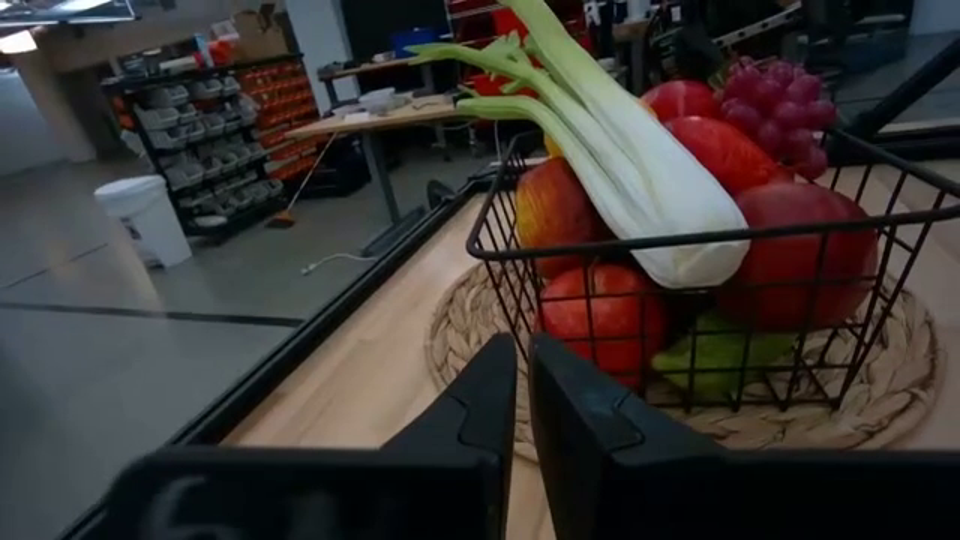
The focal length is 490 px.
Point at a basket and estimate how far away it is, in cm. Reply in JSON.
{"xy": [788, 381], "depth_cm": 28.8}
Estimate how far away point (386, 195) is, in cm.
328.4
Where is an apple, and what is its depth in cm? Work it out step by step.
Position in the image: (627, 315)
Opposite edges: (557, 277), (661, 348)
Apparent size = √((661 - 557)² + (348 - 277)²) = 126 px
True size ≈ 7.0 cm
Depth = focal length × true size / apparent size = 490 × 7.0 / 126 = 27.2 cm
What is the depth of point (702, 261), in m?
0.228
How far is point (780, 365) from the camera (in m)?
0.295
